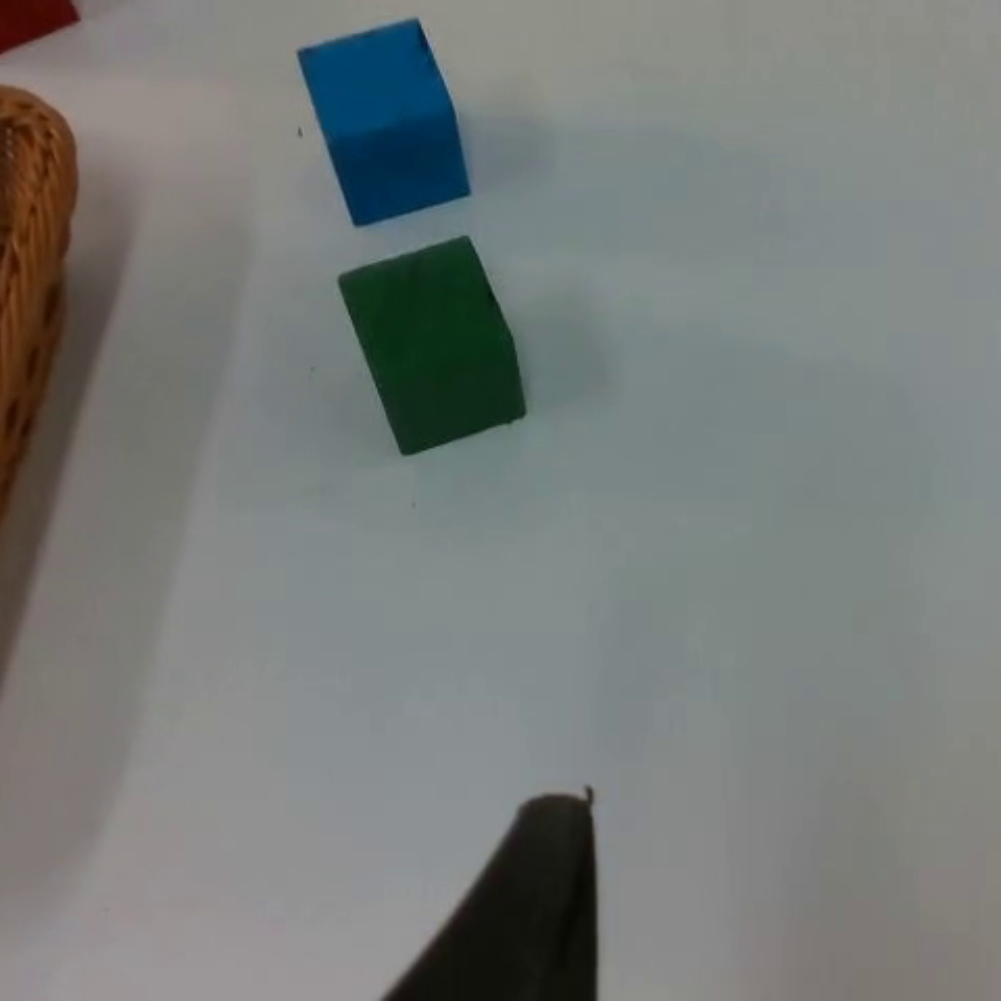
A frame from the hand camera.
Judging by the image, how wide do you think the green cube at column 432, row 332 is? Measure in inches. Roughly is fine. 2
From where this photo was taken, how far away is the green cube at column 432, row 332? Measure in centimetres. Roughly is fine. 43
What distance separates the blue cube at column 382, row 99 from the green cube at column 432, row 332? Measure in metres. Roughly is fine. 0.11
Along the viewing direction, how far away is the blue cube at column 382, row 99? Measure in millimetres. 474
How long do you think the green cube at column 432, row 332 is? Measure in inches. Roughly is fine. 3
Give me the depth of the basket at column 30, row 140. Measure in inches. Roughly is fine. 18
